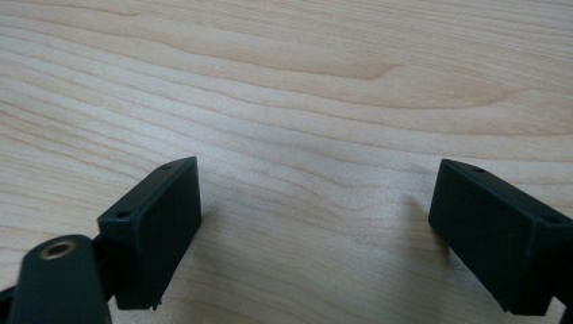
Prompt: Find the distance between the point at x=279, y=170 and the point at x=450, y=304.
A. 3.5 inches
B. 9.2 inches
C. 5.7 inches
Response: A.

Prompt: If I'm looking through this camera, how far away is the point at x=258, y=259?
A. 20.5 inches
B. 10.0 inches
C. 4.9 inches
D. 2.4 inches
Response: C.

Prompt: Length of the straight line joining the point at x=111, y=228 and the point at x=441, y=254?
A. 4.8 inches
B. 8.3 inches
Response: A.

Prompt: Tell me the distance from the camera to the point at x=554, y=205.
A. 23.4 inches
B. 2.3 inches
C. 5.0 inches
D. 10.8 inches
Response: C.

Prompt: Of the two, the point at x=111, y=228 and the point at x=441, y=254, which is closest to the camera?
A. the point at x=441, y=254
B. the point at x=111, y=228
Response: B.

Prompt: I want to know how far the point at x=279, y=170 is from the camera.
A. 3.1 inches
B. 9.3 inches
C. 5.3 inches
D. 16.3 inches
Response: C.

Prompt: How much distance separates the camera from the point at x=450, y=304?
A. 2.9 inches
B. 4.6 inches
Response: B.

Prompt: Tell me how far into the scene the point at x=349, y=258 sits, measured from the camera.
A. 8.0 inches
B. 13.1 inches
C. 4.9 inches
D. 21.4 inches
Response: C.

